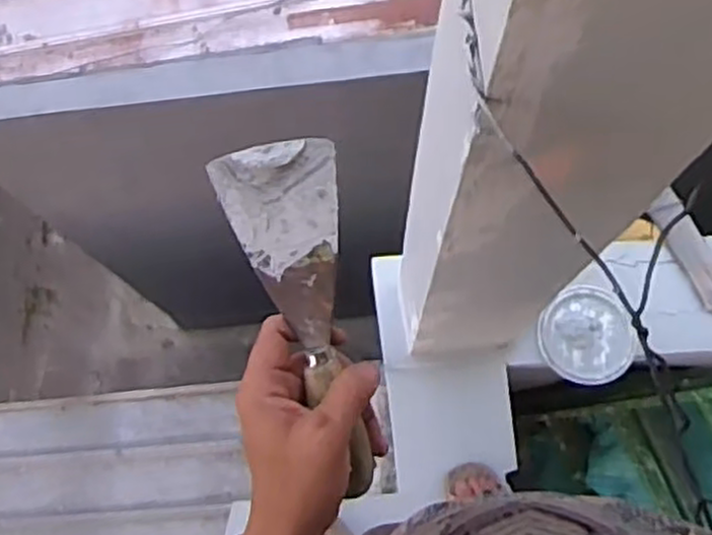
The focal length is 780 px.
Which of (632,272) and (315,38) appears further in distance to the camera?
(315,38)

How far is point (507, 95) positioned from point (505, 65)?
0.037 meters

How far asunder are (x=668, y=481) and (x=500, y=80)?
1595 mm

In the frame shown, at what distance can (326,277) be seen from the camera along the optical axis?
42.8cm

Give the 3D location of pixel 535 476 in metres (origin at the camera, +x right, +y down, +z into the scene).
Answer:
(0.496, 0.578, 2.176)

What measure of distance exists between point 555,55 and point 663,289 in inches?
45.85

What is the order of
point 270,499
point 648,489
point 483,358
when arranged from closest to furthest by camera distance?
1. point 270,499
2. point 483,358
3. point 648,489

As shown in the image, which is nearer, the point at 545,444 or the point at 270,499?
the point at 270,499

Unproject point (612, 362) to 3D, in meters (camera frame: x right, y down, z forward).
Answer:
(0.471, 0.175, 1.440)

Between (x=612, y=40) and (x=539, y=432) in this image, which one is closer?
(x=612, y=40)

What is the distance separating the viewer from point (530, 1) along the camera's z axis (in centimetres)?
39.6

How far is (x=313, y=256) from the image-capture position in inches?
16.73

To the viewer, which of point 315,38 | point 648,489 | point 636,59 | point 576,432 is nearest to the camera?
point 636,59

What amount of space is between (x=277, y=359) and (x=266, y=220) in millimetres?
79

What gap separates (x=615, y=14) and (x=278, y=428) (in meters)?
0.286

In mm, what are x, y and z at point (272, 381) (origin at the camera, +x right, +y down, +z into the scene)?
(-47, 63, 436)

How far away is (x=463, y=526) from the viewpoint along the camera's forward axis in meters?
0.444

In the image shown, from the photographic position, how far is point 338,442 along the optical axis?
407 millimetres

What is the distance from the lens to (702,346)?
1.478 metres

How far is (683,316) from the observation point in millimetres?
1479

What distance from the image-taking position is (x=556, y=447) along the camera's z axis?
216.1 centimetres

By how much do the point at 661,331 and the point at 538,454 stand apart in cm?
80.2

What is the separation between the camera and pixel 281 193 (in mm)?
419
